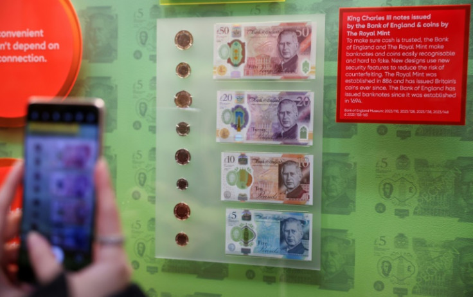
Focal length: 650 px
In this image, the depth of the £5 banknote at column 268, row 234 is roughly 902 mm.
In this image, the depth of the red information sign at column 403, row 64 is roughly 851 mm.
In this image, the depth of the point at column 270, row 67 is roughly 893 mm.
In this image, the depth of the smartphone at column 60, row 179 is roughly 600 mm.
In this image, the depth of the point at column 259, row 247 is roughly 904 mm.
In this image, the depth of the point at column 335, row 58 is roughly 882 mm.
